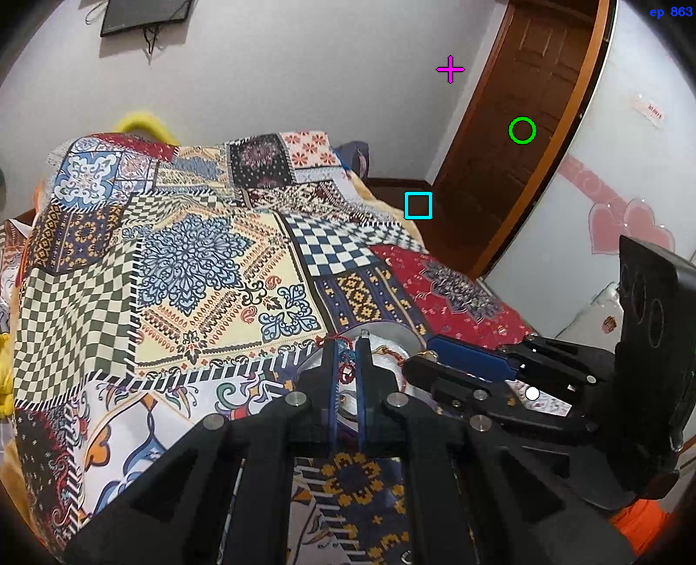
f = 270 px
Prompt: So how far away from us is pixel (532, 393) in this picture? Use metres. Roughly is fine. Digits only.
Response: 0.2

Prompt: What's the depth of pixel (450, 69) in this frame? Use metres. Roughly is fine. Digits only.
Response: 1.3

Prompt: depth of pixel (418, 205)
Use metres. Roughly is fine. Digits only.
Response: 1.9

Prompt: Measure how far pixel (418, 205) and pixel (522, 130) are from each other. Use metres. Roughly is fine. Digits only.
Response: 1.0

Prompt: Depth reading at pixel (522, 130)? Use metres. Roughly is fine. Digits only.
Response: 1.3

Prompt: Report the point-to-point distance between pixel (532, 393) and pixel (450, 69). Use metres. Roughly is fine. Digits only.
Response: 2.0

